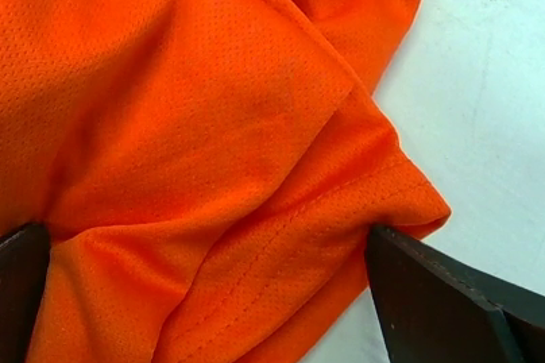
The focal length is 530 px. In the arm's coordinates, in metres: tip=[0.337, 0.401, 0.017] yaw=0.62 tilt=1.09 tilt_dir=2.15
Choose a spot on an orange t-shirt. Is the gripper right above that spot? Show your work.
Orange t-shirt: pixel (167, 43)
Going straight down, the gripper lands at: (203, 237)
Offset right in the image ≈ -0.010 m
Offset up in the image ≈ 0.046 m
Image right, in the arm's axes = (cos(yaw), sin(yaw)) = (cos(0.62), sin(0.62)) = (0.814, 0.581)
Image up, in the arm's axes = (-sin(yaw), cos(yaw)) = (-0.581, 0.814)
Move = offset right · image right + offset up · image up = -0.010 · (0.814, 0.581) + 0.046 · (-0.581, 0.814) = (-0.035, 0.032) m
Target = tip + move = (0.337, 0.401) + (-0.035, 0.032) = (0.302, 0.433) m
Distance to move = √((-0.035)² + 0.032²) = 0.047 m
Lined up (within 0.02 m)? 0.047 ≥ 0.02, so no
